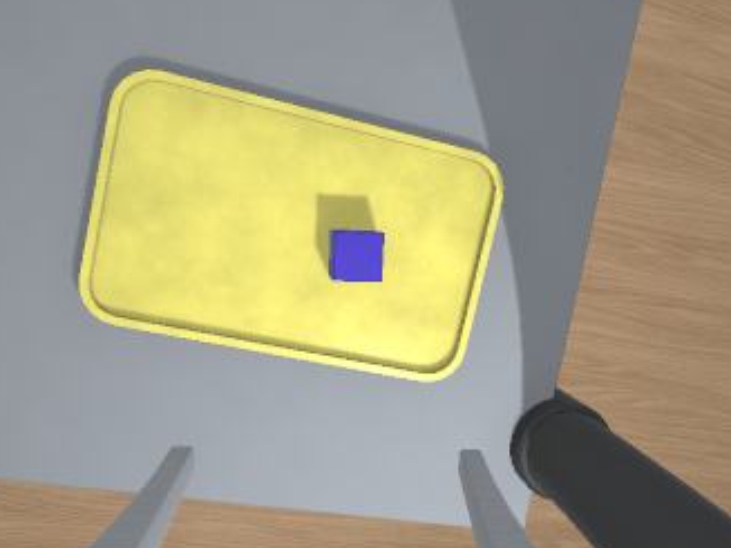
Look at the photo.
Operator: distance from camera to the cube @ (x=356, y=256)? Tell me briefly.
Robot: From the lens, the cube @ (x=356, y=256) is about 45.2 cm away.
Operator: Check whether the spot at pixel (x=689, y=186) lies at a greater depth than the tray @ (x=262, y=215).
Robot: yep
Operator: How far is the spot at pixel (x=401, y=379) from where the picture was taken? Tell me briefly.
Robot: The spot at pixel (x=401, y=379) appears at a camera distance of 51.1 cm.
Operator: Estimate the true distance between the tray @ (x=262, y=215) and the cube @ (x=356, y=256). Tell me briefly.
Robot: Going straight from the tray @ (x=262, y=215) to the cube @ (x=356, y=256) covers 8.5 cm.
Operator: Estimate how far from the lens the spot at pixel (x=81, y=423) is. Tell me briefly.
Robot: The spot at pixel (x=81, y=423) is at a depth of 47.4 cm.
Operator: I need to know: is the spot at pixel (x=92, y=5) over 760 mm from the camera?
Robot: nope
